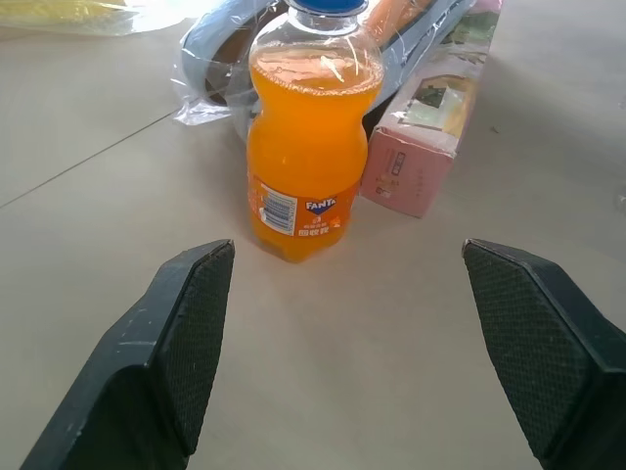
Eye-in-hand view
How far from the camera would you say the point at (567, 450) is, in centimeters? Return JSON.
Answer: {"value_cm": 6.4}
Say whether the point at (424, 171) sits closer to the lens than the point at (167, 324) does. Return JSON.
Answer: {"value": false}
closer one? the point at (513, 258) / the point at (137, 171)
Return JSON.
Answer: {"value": "point at (513, 258)"}
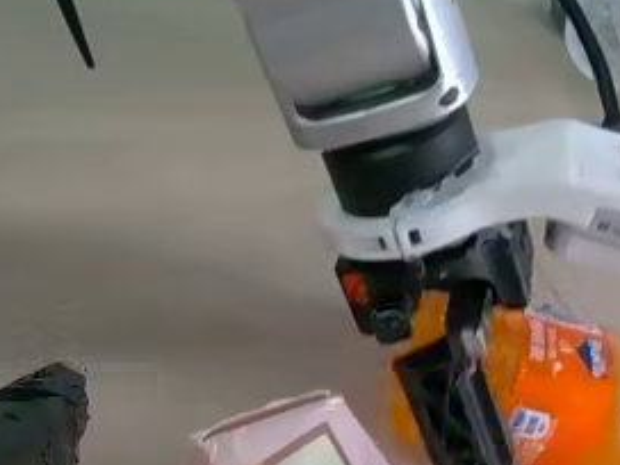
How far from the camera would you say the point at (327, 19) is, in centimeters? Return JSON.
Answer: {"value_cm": 25.6}
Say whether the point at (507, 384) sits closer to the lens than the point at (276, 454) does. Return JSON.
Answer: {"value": false}
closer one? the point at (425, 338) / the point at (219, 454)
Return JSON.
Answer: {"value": "point at (219, 454)"}
